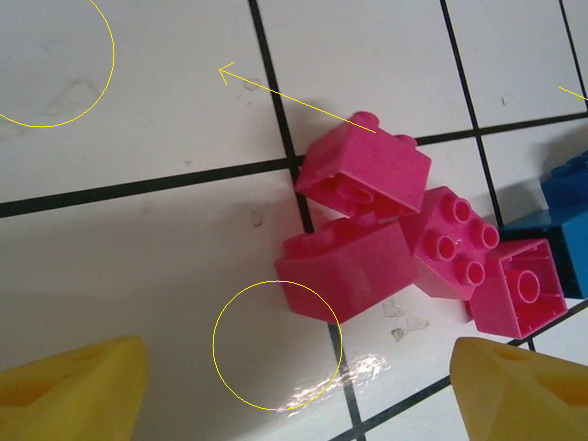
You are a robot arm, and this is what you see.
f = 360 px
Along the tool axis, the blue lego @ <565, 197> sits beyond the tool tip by 0.098m.
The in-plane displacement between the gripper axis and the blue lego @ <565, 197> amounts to 0.134m right and 0.004m up.
